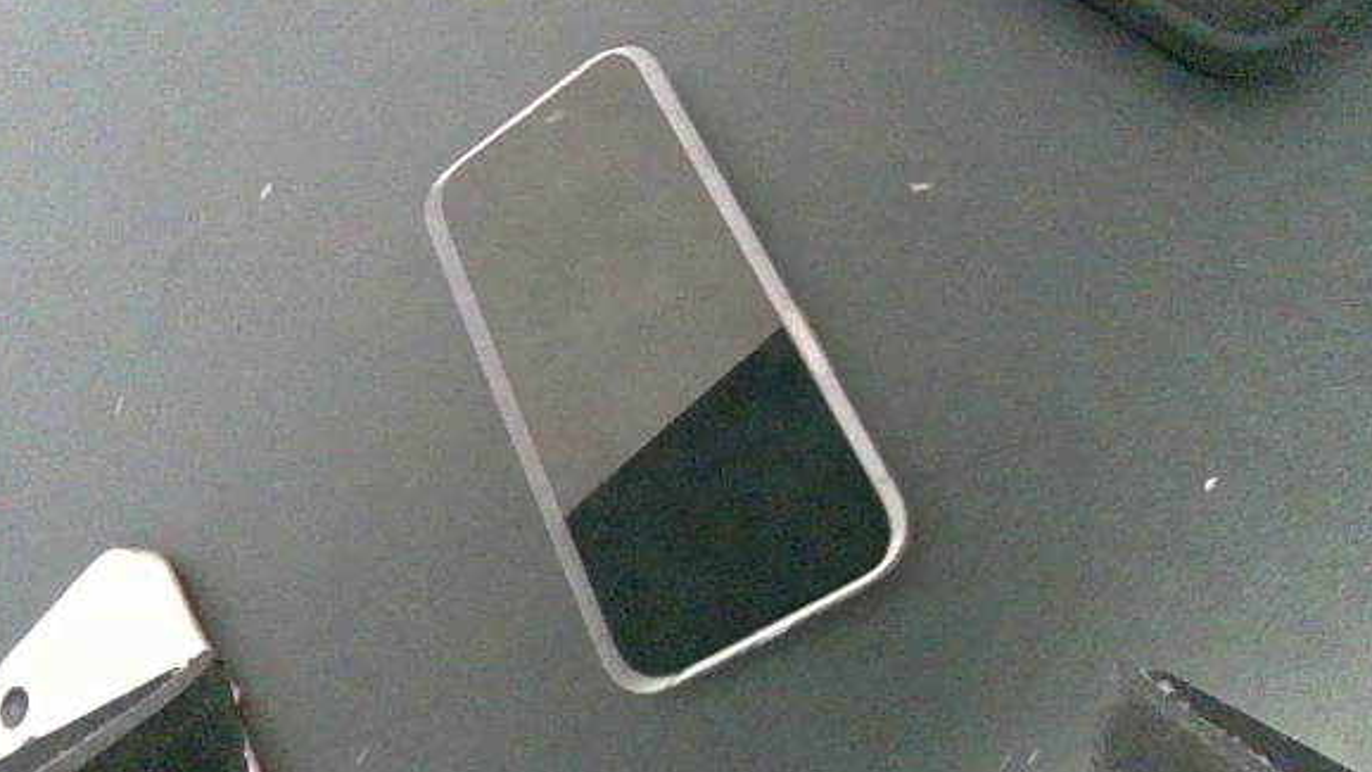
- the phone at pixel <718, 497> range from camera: 20 cm
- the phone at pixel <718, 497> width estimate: 8 cm
